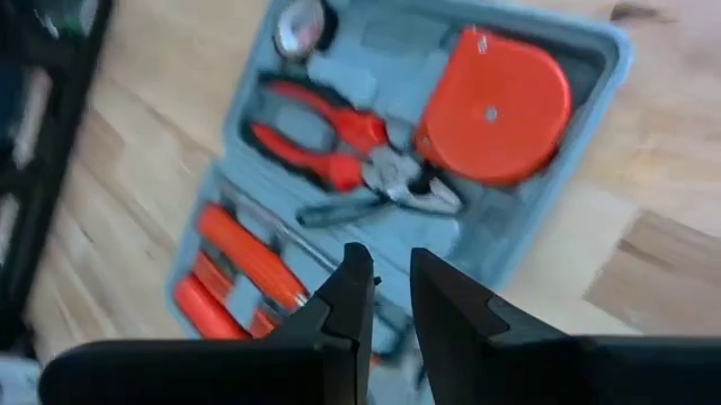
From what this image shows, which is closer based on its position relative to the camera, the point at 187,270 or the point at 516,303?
the point at 516,303

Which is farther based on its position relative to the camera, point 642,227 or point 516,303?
point 516,303

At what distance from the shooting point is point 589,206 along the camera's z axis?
153 millimetres

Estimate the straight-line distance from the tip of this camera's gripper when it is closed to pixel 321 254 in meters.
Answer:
0.103

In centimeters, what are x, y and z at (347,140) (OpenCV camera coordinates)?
(-0.8, -3.5, 20.1)

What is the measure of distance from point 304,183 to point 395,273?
7.8 cm

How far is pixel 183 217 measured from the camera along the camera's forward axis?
1.010ft

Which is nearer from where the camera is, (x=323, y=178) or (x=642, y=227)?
(x=642, y=227)

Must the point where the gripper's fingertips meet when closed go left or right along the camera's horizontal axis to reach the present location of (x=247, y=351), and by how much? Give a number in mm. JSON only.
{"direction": "left", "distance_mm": 21}

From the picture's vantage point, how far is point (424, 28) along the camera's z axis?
7.47 inches

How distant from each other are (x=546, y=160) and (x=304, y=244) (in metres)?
0.133

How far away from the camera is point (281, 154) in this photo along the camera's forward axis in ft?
0.747

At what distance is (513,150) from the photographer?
0.145m

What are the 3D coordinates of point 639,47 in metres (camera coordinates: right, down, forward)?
(0.113, -0.064, 0.148)

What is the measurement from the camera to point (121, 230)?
36.3 cm

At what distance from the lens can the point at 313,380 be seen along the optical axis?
35 mm

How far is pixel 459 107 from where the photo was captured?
0.520 feet

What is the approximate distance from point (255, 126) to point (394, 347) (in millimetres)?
165

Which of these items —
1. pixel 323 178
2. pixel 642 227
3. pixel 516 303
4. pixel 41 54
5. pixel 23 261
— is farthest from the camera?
pixel 23 261

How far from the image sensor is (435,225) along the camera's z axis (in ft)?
0.552

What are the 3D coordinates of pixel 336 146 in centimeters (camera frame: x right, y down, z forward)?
(-1.4, -3.2, 20.9)

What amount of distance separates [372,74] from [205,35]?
190 mm

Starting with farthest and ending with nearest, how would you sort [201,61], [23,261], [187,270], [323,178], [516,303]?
[23,261] → [201,61] → [187,270] → [323,178] → [516,303]

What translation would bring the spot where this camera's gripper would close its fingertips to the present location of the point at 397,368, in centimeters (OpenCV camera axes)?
(0.6, 5.8, 6.1)

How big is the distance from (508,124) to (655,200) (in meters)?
0.064

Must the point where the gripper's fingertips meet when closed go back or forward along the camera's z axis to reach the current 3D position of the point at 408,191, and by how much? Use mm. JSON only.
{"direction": "forward", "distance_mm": 67}

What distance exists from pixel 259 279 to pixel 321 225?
0.198ft
